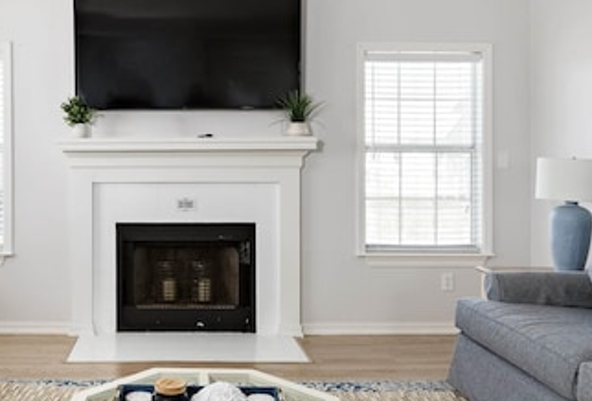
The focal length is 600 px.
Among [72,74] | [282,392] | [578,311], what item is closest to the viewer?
[282,392]

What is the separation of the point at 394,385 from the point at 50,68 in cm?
296

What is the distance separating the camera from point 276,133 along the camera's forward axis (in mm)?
4237

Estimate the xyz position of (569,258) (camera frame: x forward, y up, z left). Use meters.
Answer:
(3.62, -0.30, -1.46)

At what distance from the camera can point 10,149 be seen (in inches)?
153

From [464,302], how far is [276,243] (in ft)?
4.41

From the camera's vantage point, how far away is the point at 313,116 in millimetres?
4258

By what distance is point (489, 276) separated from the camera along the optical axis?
131 inches

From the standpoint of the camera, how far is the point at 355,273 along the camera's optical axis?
14.4ft

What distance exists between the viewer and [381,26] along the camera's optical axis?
4291 mm

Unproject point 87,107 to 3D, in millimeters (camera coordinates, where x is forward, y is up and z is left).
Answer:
(3859, 627, 1411)

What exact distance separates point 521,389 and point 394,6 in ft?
8.66

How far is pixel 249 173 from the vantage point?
13.5ft

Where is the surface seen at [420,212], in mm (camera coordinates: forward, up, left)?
(4514, -74, -855)

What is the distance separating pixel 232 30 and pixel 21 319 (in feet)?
8.19

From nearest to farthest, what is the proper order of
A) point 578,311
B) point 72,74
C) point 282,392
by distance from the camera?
point 282,392 < point 578,311 < point 72,74

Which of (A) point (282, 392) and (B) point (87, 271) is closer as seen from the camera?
(A) point (282, 392)

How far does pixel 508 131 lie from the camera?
4547 mm

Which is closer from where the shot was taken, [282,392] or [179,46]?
[282,392]

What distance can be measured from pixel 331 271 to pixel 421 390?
116 cm

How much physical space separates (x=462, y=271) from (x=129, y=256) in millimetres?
2353

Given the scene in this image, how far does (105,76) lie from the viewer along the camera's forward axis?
390 centimetres

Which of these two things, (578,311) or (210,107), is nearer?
(578,311)
